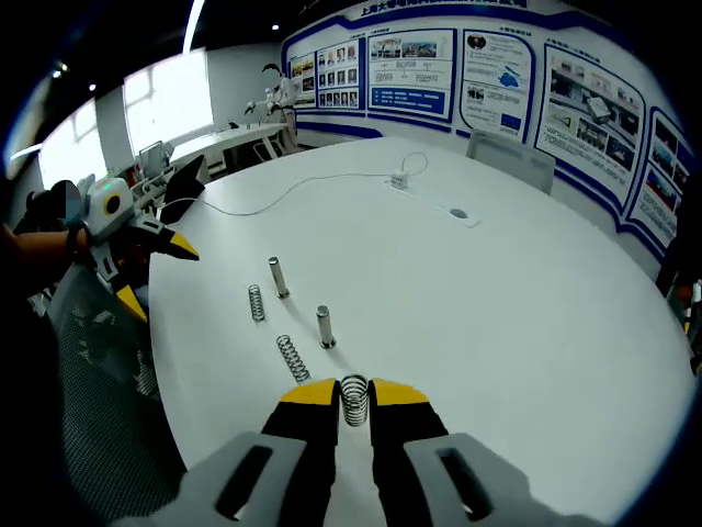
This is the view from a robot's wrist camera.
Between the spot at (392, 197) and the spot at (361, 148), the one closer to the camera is the spot at (392, 197).
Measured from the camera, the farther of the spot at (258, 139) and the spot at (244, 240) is the spot at (258, 139).
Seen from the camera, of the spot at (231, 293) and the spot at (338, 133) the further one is the spot at (338, 133).
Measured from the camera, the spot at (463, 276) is 31.6 centimetres away.
